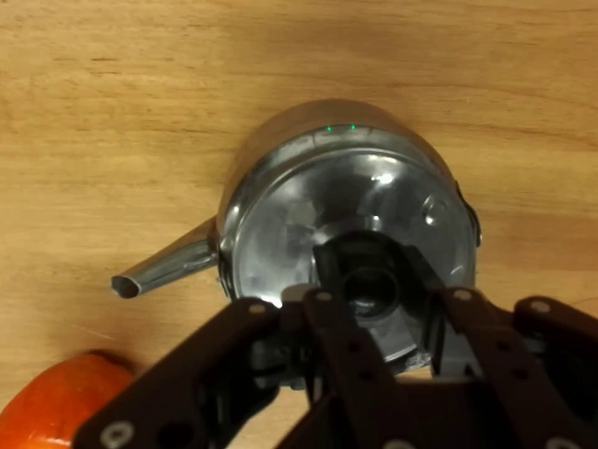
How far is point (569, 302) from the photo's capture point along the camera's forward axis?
0.301 m

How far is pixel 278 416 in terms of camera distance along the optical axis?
33.4 centimetres

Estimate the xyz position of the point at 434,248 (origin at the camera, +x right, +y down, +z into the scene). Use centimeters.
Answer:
(5.1, 0.9, 17.5)

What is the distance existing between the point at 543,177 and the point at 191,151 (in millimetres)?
197

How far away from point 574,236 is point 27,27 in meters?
0.317

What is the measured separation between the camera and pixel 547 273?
291 mm

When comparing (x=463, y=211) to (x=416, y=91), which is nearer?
(x=463, y=211)

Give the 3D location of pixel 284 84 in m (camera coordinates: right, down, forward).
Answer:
(-0.007, -0.071, 0.231)

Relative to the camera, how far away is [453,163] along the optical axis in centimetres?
25.5

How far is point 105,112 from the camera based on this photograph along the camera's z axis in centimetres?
23.2

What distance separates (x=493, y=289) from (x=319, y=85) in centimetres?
17.1

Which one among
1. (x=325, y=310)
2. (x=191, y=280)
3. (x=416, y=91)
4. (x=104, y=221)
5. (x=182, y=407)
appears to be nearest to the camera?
(x=182, y=407)

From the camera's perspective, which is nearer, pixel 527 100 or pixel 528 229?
pixel 527 100

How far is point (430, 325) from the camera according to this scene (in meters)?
0.139

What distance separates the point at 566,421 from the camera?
75 mm

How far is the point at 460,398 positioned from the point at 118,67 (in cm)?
21.1

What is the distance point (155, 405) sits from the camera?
0.085 metres

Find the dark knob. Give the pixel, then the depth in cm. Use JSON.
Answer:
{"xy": [371, 289], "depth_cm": 15.8}
